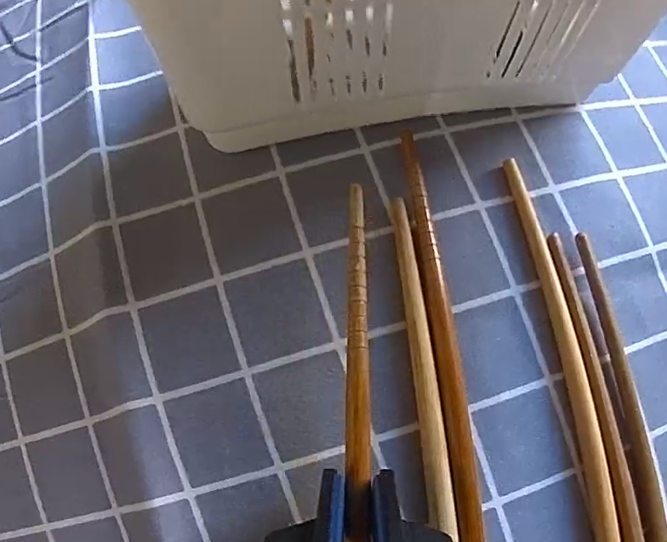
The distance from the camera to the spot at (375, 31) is 11.2 centimetres.
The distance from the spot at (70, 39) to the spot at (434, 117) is 14.4 centimetres.
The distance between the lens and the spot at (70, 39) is 17.6 centimetres.
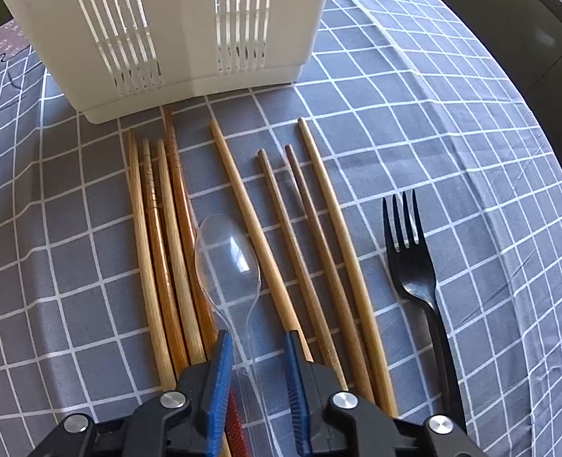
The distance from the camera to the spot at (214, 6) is 10.8 centimetres.
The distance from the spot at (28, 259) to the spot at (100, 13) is 12.6 centimetres.
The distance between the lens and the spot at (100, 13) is 8.9 centimetres.
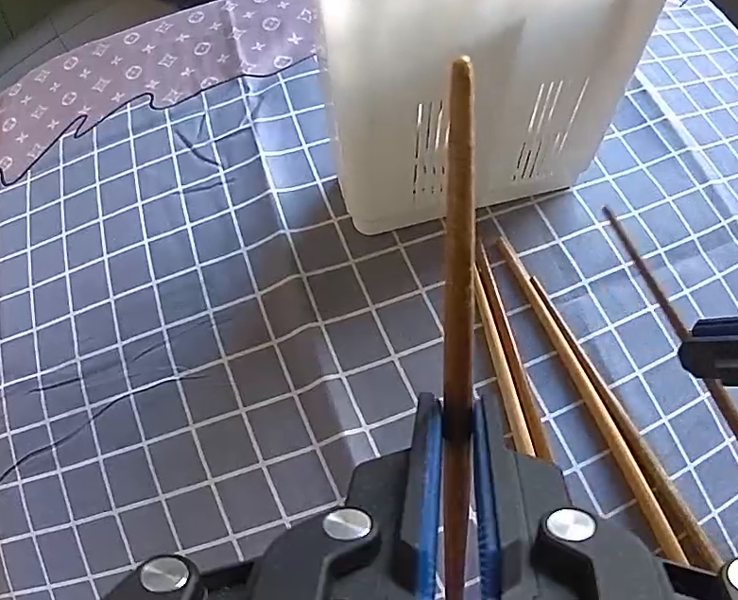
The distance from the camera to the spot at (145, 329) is 28.4 centimetres.
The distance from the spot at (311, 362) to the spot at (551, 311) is 11.9 centimetres.
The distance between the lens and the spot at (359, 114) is 21.4 centimetres.
